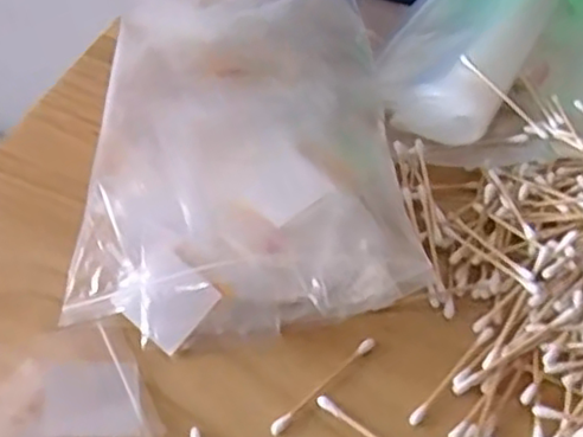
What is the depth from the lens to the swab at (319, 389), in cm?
36.4
